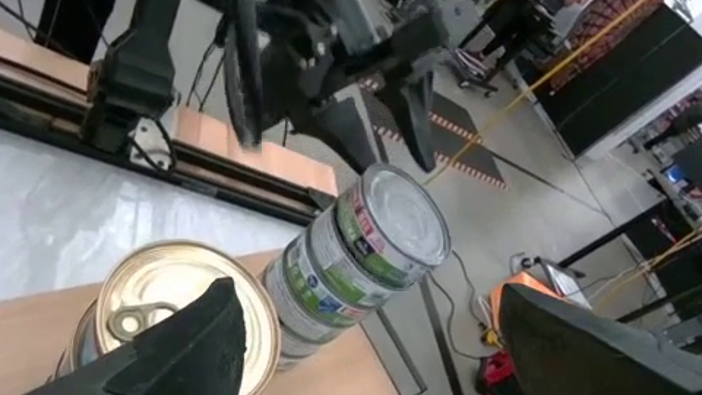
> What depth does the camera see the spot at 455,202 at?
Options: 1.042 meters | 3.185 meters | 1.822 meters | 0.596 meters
3.185 meters
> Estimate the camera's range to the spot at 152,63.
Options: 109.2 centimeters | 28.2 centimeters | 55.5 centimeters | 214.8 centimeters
55.5 centimeters
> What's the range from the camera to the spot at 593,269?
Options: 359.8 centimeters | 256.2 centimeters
359.8 centimeters
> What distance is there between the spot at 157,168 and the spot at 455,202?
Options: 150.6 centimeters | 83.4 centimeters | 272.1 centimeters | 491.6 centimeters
272.1 centimeters
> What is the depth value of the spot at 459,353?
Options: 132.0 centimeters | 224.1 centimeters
224.1 centimeters
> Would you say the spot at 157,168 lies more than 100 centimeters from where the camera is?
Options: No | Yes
No
